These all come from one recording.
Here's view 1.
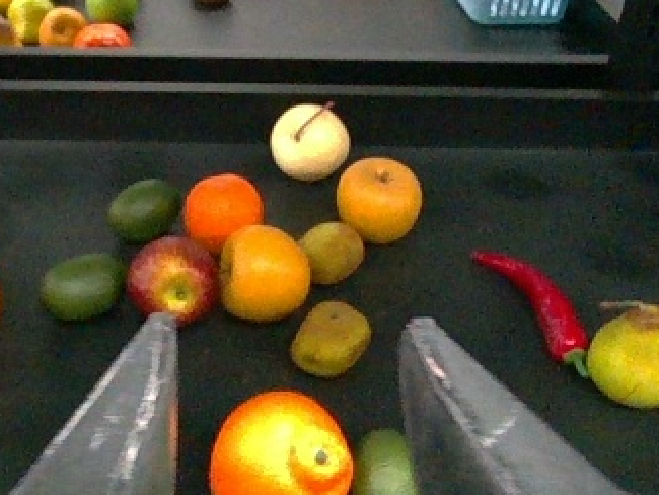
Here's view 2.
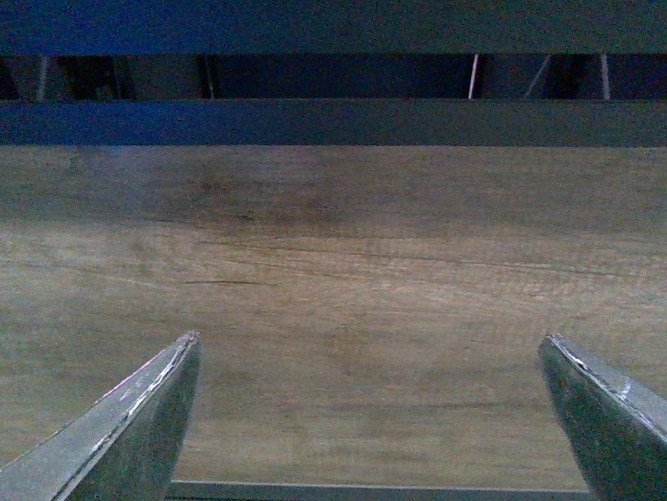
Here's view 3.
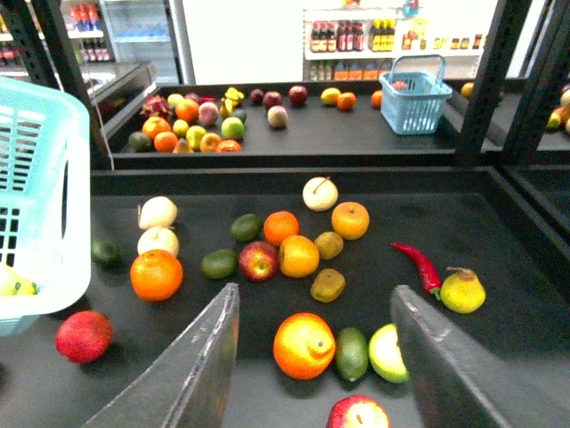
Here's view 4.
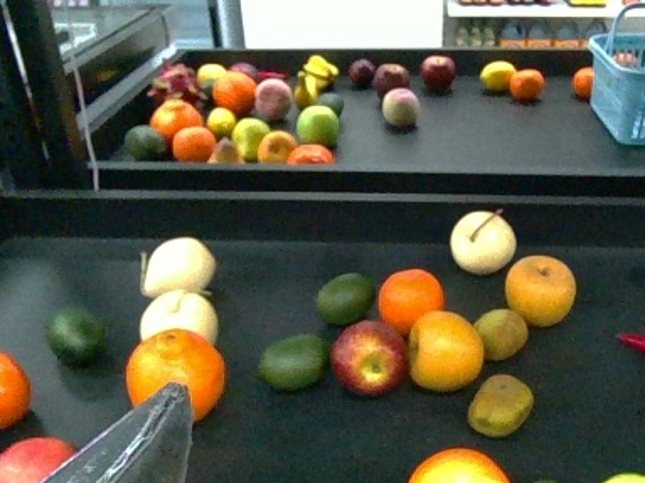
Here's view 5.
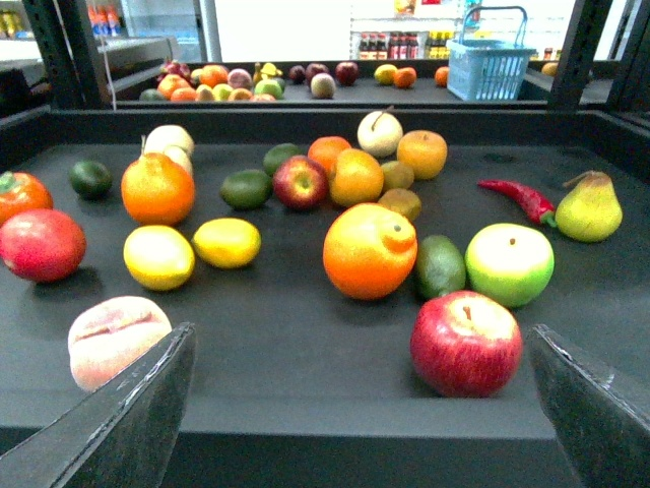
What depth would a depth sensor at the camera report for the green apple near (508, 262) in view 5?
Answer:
38.9cm
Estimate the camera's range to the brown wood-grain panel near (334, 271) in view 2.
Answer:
30.4cm
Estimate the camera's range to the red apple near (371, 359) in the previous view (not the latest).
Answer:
68.2cm
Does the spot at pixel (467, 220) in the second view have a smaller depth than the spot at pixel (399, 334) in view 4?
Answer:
yes
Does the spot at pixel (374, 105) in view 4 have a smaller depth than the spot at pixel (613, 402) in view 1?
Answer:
no
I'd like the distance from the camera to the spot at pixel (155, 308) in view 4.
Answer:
80.0cm
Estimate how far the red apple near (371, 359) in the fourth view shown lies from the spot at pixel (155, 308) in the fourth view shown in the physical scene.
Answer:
27.2cm
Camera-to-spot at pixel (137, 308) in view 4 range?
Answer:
89.8cm
